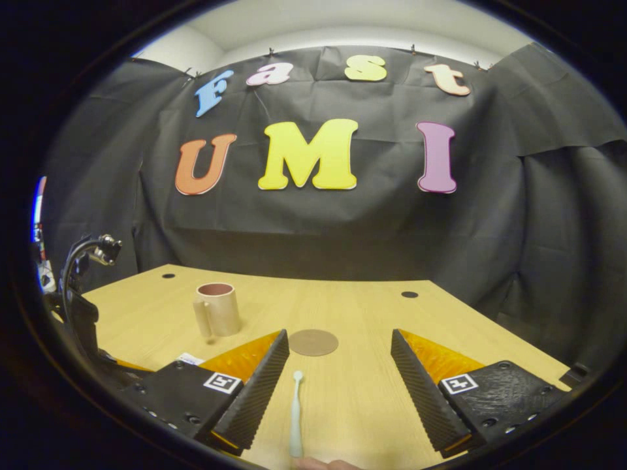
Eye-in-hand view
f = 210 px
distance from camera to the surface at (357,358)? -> Roughly 11.0 inches
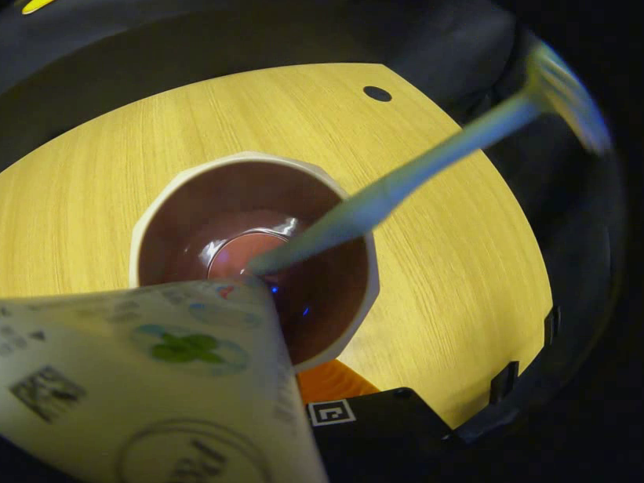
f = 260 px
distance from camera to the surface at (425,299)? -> Roughly 14.5 inches
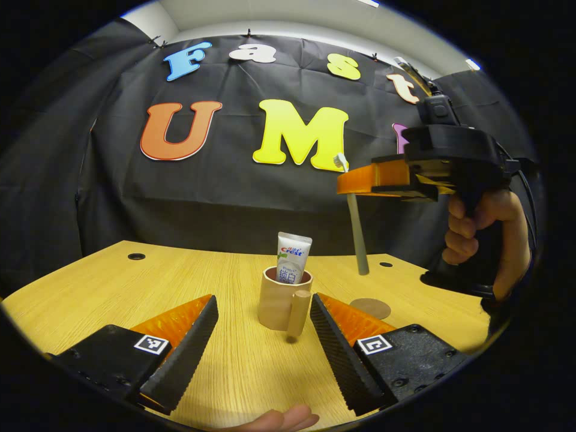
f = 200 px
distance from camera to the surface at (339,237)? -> Roughly 26.9 inches
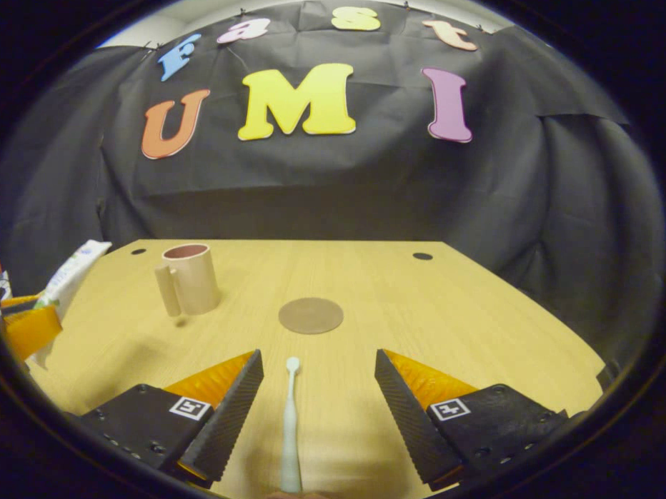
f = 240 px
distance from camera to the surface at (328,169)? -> Roughly 24.2 inches
